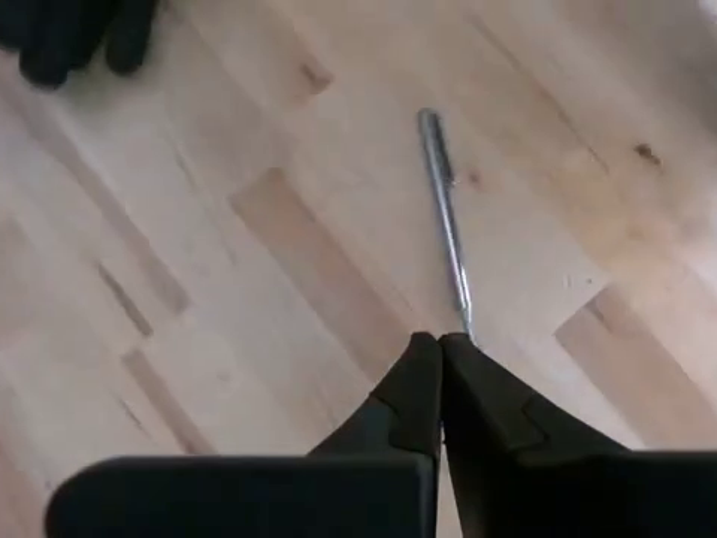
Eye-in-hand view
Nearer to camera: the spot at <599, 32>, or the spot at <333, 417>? the spot at <333, 417>
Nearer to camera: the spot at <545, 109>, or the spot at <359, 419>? the spot at <359, 419>
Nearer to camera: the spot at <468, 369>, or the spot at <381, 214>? the spot at <468, 369>
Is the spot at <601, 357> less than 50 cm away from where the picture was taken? yes
